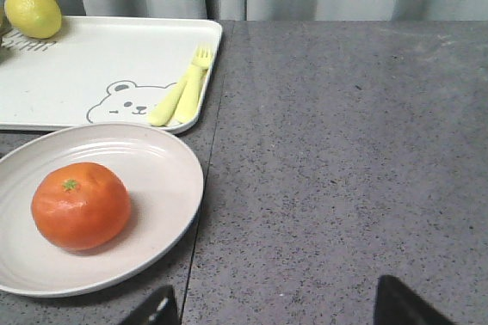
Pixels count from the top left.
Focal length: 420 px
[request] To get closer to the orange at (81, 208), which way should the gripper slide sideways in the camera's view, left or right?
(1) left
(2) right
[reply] (1) left
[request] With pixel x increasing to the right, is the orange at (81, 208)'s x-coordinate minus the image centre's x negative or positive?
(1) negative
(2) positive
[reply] (1) negative
